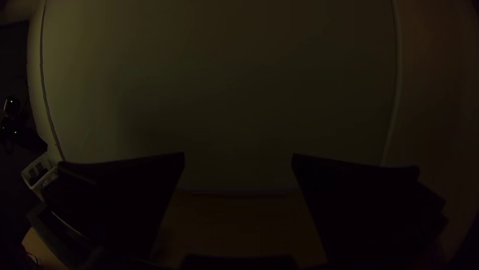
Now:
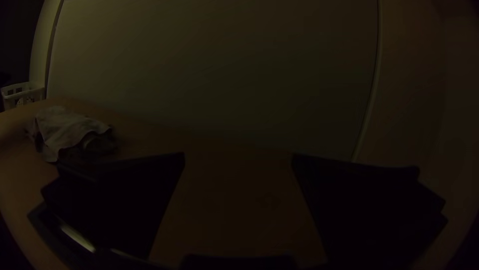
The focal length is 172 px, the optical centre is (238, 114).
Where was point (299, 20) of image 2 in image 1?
[305, 54]
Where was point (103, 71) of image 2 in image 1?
[112, 152]
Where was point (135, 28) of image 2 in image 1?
[123, 108]
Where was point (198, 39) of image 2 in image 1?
[193, 111]
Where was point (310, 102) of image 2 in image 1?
[330, 143]
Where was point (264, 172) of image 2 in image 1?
[290, 238]
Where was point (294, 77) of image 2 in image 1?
[310, 125]
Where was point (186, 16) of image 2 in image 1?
[169, 86]
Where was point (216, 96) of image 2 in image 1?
[231, 163]
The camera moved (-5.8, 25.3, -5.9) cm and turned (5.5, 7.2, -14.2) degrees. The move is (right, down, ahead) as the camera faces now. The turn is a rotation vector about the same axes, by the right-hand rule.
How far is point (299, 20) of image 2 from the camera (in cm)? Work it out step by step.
Match in image 1: (305, 54)
Lens distortion: too large to triangulate
Depth by eye ≈ 52.0 cm
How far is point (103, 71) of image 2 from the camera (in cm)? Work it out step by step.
Match in image 1: (112, 152)
Lens distortion: too large to triangulate
Depth by eye ≈ 55.3 cm
